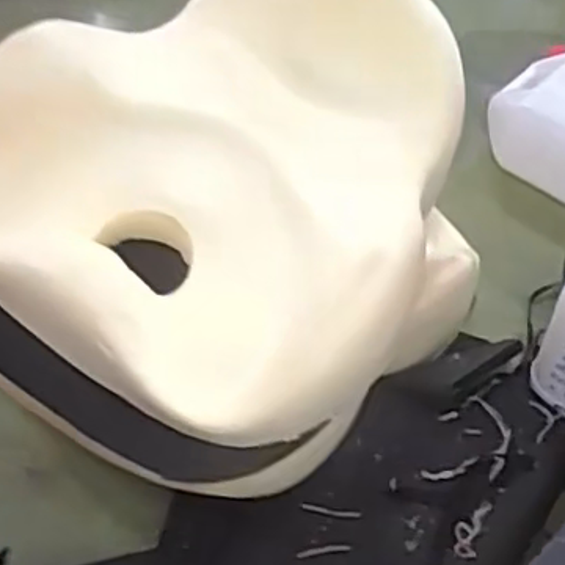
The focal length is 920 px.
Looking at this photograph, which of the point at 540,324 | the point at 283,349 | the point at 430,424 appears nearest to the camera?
the point at 283,349

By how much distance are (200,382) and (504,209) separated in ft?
2.542

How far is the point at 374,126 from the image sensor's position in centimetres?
113.9

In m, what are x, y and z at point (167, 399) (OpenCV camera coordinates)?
(-0.121, 0.122, 0.955)

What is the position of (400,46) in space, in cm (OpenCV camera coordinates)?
(14.8, -29.6, 115.2)

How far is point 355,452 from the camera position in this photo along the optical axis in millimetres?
1176

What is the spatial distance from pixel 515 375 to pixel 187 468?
1.750 feet

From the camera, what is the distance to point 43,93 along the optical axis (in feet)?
3.724

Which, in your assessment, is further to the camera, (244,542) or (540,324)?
(540,324)

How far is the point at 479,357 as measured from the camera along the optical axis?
51.00 inches

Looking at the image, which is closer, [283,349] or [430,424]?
[283,349]

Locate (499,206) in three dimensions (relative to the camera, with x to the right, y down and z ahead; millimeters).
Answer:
(364, -128, 1544)

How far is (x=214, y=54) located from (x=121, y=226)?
27.5 cm

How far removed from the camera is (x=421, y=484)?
1166 mm

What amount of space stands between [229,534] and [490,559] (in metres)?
0.319

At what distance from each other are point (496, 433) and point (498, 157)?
53.9cm

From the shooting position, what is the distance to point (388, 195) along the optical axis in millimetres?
1072

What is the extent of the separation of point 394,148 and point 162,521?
553 mm

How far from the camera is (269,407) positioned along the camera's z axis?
941mm

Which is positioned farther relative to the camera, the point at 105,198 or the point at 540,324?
the point at 540,324

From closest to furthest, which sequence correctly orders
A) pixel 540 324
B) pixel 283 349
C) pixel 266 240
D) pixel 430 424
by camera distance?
pixel 283 349 → pixel 266 240 → pixel 430 424 → pixel 540 324

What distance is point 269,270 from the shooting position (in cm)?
106.4

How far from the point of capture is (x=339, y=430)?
1047 mm
